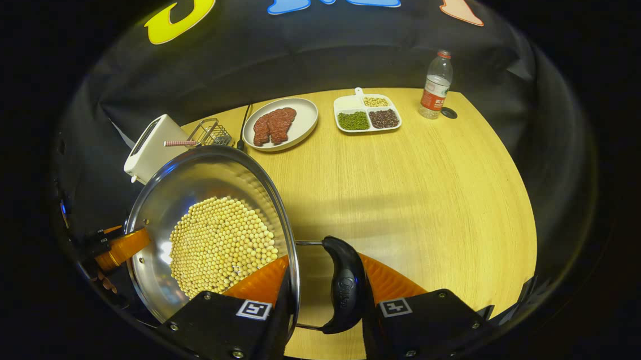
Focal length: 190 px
Order the point at <270, 53> and the worktop at <411, 200> by distance to the camera: which is closest?
The worktop at <411, 200>
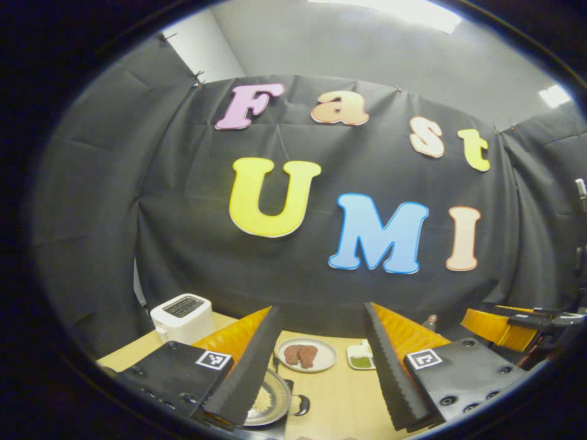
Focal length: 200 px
Order the point at <300, 184> and the point at <153, 229> by distance to the camera: which is closest?
The point at <300, 184>
